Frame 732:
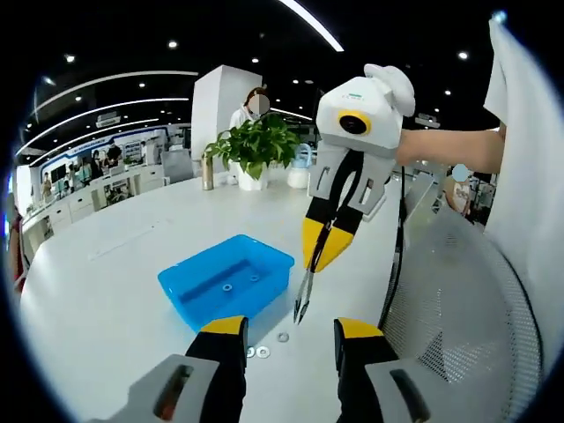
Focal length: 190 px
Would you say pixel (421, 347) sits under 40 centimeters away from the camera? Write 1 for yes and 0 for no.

1

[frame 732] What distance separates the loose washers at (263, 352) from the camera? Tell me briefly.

Estimated at 17.9 centimeters.

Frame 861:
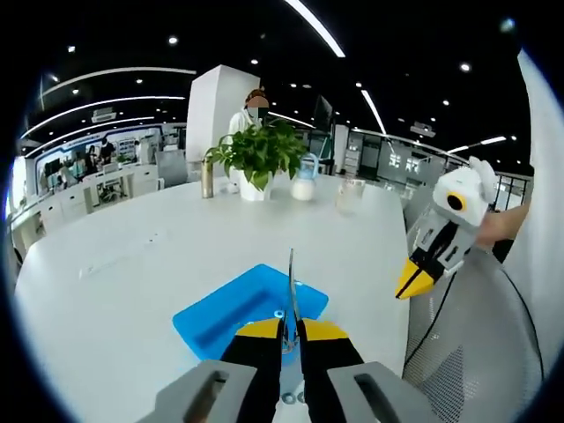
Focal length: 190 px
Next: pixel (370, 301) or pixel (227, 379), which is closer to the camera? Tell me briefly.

pixel (227, 379)

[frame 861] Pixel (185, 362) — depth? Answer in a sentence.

The depth is 15.6 centimeters.

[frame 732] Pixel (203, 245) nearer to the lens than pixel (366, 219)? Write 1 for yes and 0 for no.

0

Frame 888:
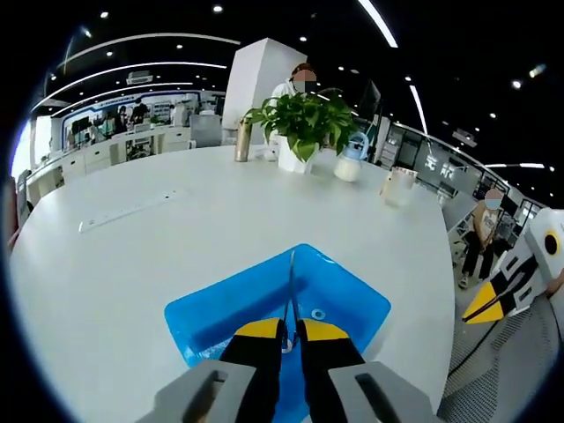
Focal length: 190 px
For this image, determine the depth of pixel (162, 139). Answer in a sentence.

It's 190.6 centimeters away.

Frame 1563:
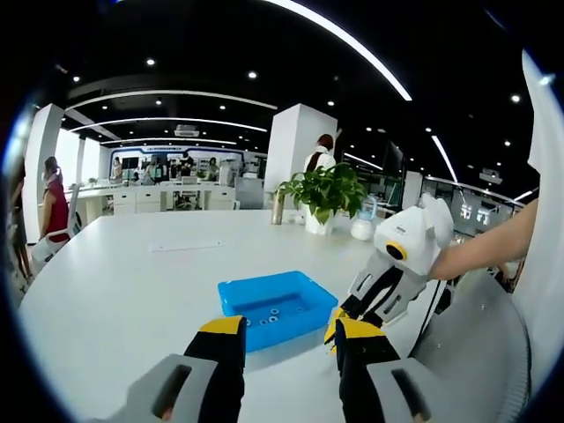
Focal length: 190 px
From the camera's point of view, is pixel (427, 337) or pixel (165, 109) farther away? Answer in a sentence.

Pixel (165, 109) sits farther back.

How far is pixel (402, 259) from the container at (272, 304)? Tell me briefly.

Looks like 24.9 centimeters.

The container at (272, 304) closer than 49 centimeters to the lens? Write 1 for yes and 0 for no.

1

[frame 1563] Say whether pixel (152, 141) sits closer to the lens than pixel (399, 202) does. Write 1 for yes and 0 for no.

0

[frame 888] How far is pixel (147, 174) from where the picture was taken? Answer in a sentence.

I'd say 45.6 centimeters.

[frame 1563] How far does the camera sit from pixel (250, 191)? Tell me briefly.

Looks like 272.3 centimeters.

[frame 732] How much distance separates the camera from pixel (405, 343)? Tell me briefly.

Maybe 17.3 centimeters.

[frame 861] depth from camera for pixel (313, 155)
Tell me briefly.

Depth: 74.0 centimeters.

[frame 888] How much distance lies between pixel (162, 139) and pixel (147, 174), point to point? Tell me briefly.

About 226.9 centimeters apart.

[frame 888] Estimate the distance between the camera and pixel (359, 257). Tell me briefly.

Depth: 29.9 centimeters.

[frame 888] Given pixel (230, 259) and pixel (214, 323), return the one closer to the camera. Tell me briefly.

Pixel (214, 323), I think.

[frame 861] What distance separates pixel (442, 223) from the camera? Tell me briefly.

About 19.0 centimeters.

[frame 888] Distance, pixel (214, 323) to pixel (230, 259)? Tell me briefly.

~10.6 centimeters

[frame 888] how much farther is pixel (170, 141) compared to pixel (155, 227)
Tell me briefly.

Looks like 166.3 centimeters.

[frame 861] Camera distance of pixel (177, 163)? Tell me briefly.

208.9 centimeters, roughly.

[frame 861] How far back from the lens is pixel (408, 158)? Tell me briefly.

Somewhere near 463.2 centimeters.

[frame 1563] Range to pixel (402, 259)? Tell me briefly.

Depth: 15.9 centimeters.

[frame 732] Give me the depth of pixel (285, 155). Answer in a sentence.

The camera is 71.8 centimeters from pixel (285, 155).

